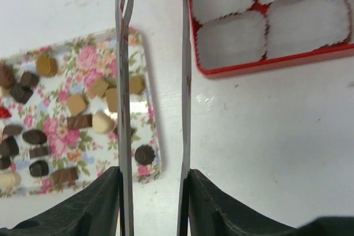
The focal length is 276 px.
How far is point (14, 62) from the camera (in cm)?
41.9
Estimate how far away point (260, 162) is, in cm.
35.1
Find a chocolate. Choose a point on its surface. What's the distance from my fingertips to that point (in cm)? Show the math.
Where the fingertips would meet: pixel (152, 172), depth ~ 14.9 cm
Chocolate: pixel (38, 136), depth ~ 40.9 cm
Ahead = object depth - fingertip depth = 40.9 - 14.9 = 26.0 cm
Right of the fingertips ~ -17.7 cm
Down from the fingertips ~ -2.0 cm
Total distance = sqrt(ahead**2 + right**2 + down**2) = sqrt(26.0**2 + (-17.7)**2 + (-2.0)**2) = 31.5 cm
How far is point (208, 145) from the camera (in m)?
0.366
